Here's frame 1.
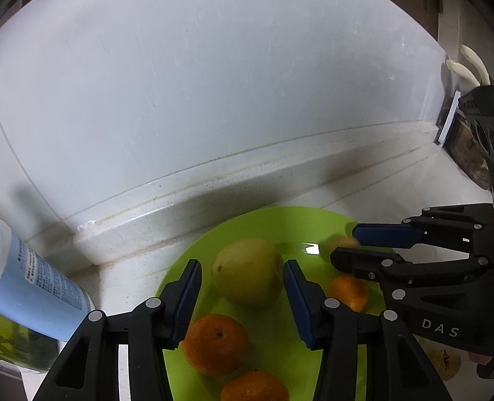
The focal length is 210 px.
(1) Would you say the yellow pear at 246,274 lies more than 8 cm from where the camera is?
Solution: Yep
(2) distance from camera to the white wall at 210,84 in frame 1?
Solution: Roughly 12.7 cm
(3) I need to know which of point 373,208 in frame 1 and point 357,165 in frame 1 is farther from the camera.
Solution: Point 357,165 in frame 1
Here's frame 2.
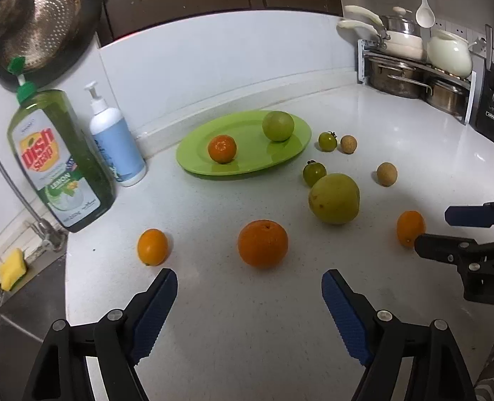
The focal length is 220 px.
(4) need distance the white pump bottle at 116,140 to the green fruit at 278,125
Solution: Roughly 24.7 cm
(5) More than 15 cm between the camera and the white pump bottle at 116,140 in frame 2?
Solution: Yep
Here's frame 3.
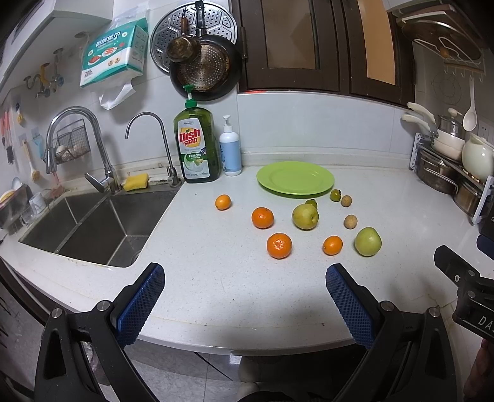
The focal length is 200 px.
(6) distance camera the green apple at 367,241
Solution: Roughly 27.4 cm
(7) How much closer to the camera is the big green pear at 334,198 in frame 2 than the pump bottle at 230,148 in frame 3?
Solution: 38.1 cm
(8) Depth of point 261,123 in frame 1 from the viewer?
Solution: Roughly 16.8 cm
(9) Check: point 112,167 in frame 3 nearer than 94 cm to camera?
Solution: Yep
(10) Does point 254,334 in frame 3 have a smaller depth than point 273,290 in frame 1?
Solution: Nope
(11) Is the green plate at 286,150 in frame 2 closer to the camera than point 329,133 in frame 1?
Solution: Nope
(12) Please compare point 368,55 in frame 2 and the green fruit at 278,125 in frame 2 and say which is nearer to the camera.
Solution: The green fruit at 278,125 in frame 2
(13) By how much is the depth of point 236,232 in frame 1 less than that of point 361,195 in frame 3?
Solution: 29.2 cm
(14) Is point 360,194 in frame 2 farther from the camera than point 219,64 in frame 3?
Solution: Nope
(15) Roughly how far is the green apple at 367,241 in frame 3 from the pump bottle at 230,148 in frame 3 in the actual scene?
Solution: Roughly 44.0 cm
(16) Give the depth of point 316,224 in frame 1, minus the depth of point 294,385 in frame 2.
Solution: 7.0 cm
